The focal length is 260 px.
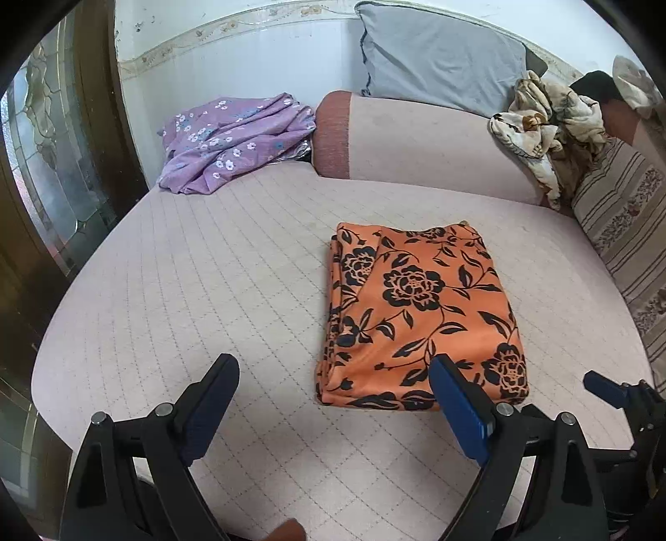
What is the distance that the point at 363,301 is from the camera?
0.808 ft

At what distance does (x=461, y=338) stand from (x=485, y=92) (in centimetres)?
77.8

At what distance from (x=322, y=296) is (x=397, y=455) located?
7.88 inches

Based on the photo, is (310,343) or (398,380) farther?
(310,343)

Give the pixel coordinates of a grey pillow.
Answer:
(441,58)

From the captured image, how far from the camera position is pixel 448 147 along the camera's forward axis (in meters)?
0.518

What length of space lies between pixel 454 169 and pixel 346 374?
1.893 feet

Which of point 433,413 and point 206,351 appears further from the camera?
point 206,351

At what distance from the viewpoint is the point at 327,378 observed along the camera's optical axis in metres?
0.204

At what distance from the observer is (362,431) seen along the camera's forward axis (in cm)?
19.9

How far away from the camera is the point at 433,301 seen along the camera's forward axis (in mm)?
246

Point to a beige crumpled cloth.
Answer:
(541, 129)

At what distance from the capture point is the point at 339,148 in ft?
1.813

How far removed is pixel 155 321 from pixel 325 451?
0.858ft

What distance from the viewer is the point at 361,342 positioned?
8.40 inches

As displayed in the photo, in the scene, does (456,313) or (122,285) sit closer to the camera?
(456,313)

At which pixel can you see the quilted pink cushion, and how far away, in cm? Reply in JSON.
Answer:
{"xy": [208, 291], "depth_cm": 31.4}

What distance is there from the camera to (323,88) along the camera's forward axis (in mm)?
645

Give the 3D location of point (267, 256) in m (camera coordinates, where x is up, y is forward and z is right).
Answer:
(0.042, 0.366, -0.094)

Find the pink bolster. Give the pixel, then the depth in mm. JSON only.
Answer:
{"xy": [416, 142], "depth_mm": 523}

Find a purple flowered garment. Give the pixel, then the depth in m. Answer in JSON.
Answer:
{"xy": [233, 142], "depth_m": 0.512}

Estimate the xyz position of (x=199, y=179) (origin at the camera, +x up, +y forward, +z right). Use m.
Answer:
(0.251, 0.508, -0.310)
